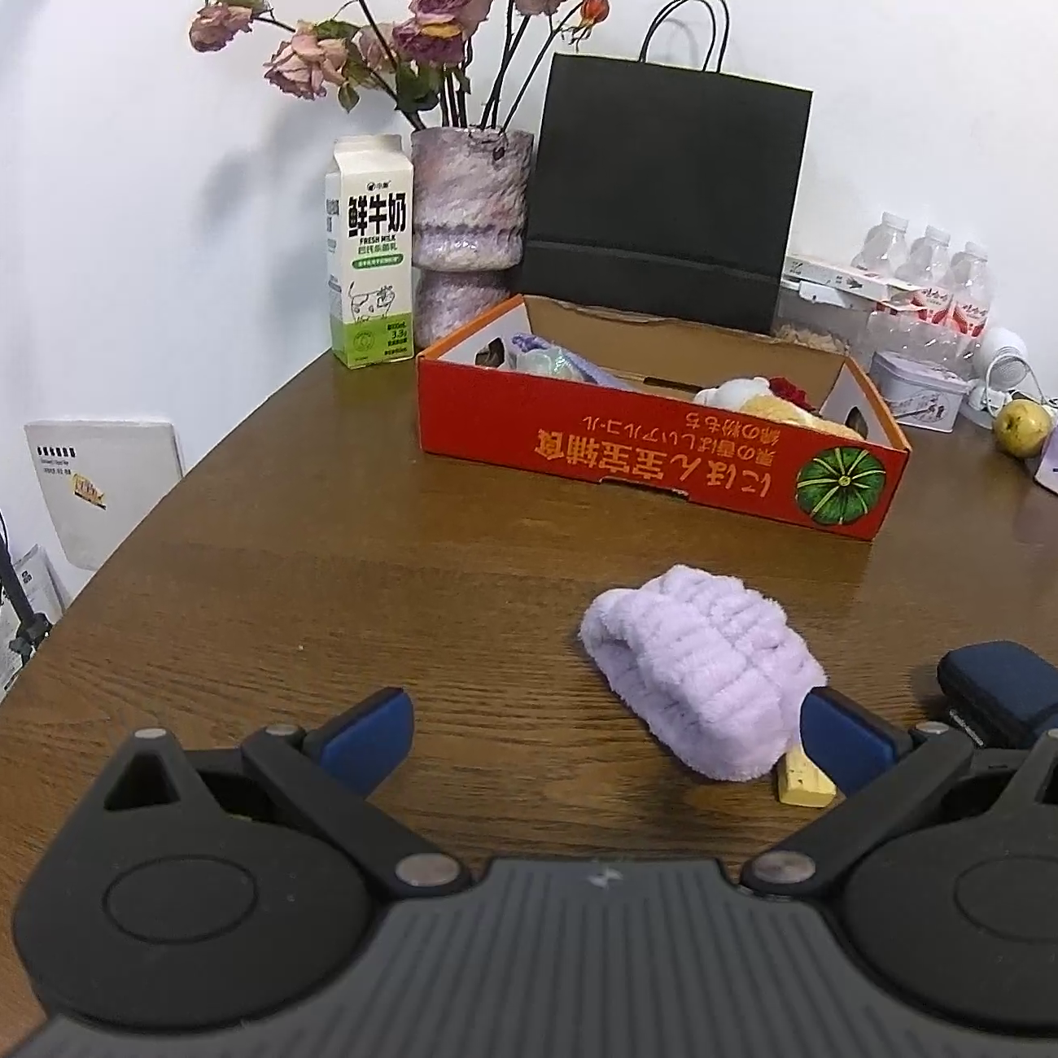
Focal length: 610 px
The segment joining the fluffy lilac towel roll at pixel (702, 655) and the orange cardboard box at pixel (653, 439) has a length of 196 millimeters.
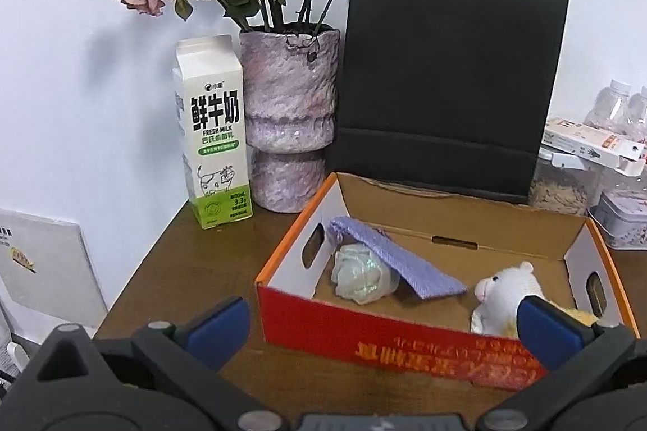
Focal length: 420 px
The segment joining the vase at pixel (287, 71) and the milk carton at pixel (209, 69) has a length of 89 millimeters.
